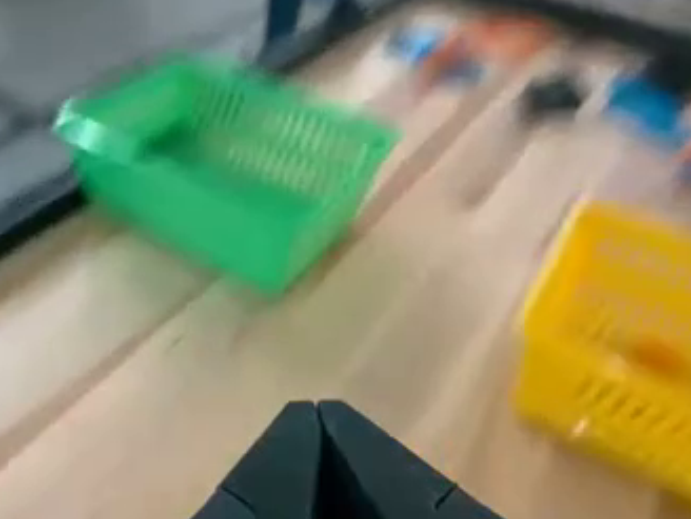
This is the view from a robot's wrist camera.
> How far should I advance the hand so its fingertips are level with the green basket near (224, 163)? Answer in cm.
34.2 cm
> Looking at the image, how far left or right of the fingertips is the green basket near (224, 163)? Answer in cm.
Left: 3.4 cm
